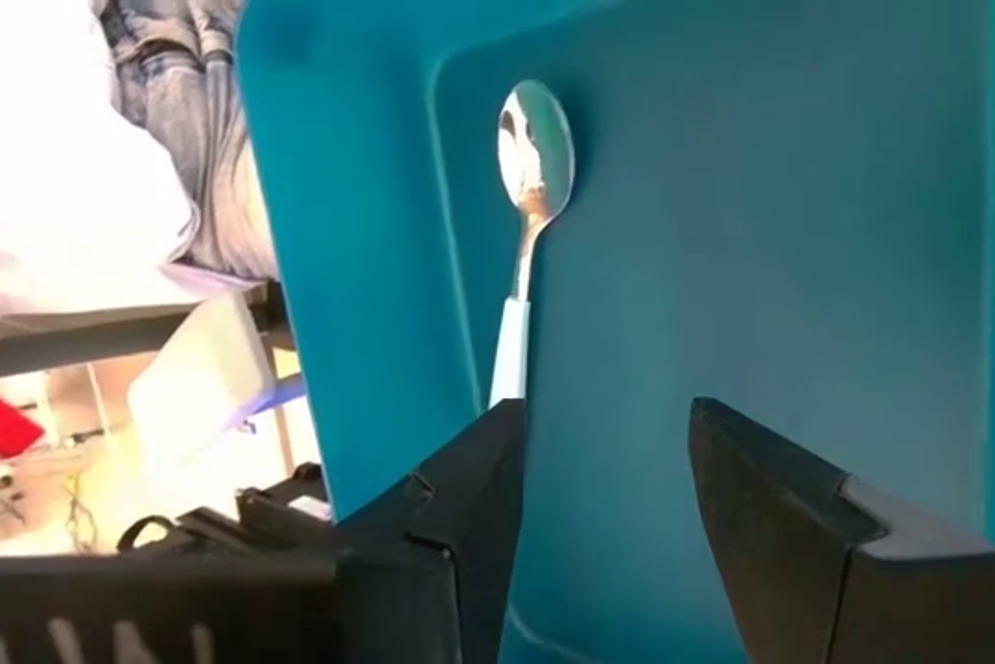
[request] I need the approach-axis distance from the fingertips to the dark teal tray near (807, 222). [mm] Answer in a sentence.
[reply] To be level with the dark teal tray near (807, 222), the gripper must still advance 60 mm.
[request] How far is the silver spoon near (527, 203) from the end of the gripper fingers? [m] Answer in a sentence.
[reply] Measured at the fingertips, my distance to the silver spoon near (527, 203) is 0.106 m.
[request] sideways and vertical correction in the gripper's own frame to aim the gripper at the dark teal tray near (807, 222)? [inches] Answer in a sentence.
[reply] The sideways and vertical offset from the gripper's axis to the dark teal tray near (807, 222) is 2.1 in right and 1.1 in up.
